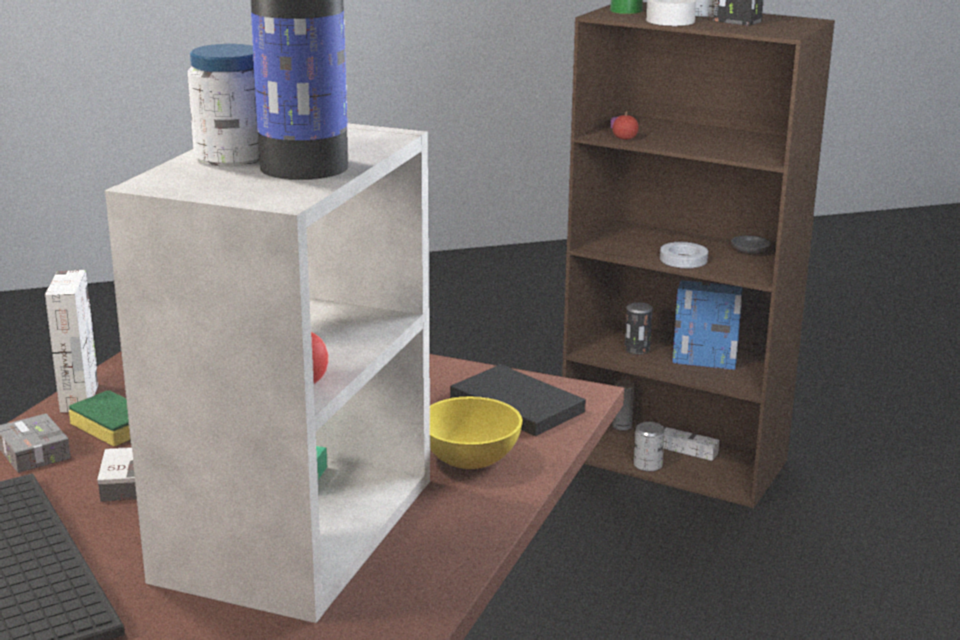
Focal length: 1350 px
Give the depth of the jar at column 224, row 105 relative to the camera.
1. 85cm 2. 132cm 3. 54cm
2. 132cm
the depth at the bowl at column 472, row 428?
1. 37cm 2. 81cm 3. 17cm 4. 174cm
4. 174cm
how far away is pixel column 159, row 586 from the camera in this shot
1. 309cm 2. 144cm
2. 144cm
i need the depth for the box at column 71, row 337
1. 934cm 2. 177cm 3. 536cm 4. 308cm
2. 177cm
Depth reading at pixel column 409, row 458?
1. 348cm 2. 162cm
2. 162cm
